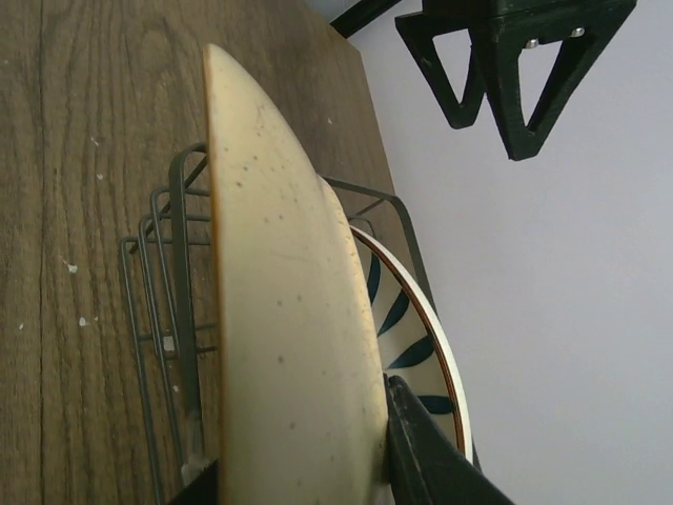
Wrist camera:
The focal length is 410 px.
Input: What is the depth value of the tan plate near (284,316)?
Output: around 6.0 centimetres
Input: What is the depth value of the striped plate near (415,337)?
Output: around 18.1 centimetres
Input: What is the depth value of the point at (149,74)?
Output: around 33.9 centimetres
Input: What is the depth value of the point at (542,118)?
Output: around 20.5 centimetres
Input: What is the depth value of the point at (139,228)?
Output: around 28.8 centimetres
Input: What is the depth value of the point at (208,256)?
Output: around 33.1 centimetres
